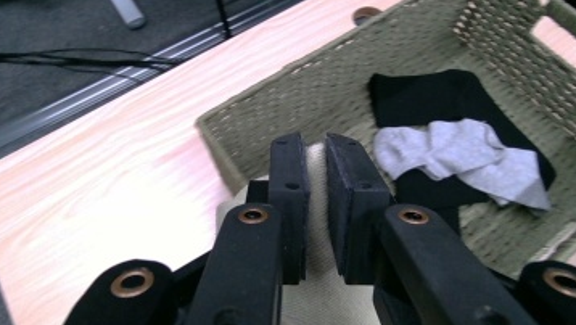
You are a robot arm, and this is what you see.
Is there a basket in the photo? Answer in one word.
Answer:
Yes
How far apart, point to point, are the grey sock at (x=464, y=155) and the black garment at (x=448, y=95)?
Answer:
I get 9.4 centimetres.
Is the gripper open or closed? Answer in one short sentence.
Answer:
The gripper is mostly closed, with only a narrow gap between its fingers.
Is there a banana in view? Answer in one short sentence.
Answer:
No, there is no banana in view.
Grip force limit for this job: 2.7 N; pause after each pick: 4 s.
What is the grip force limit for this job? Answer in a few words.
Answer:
2.7 N
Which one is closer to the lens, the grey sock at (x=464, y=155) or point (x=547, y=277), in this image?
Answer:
That's point (x=547, y=277).
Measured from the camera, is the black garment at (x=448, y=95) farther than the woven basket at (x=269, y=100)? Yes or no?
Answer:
Yes
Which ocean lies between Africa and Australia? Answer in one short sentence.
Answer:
The Indian Ocean lies between Africa and Australia.
